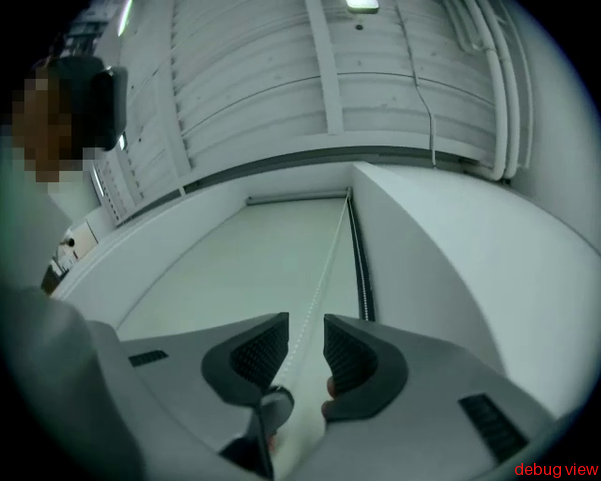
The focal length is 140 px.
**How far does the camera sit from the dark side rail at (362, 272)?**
36.0 centimeters or so.

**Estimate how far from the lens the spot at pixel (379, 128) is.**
Approximately 82.5 centimeters.

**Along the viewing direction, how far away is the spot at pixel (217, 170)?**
Somewhere near 109.4 centimeters.

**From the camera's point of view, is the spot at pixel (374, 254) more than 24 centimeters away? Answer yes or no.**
Yes

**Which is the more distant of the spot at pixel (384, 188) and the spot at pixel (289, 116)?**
The spot at pixel (289, 116) is further away.

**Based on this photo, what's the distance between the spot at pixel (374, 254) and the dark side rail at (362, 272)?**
About 6.8 centimeters apart.

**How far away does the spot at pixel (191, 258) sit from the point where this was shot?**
52.9 centimeters or so.

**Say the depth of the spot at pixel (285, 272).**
Close to 39.6 centimeters.

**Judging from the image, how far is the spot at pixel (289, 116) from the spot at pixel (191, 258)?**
120.5 centimeters

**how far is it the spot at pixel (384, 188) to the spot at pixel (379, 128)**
I'd say 103.7 centimeters.

